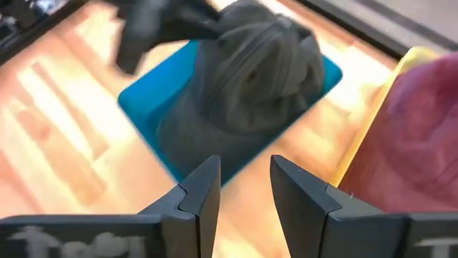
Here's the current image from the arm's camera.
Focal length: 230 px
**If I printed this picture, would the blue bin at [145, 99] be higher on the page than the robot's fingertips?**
yes

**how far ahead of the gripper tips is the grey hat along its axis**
165 mm

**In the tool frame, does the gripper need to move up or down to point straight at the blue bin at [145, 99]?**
down

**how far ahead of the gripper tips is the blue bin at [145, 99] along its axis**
258 mm

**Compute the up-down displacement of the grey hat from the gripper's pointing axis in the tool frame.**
9 mm up

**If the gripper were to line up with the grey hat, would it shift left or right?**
right

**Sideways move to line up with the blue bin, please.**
141 mm to the left

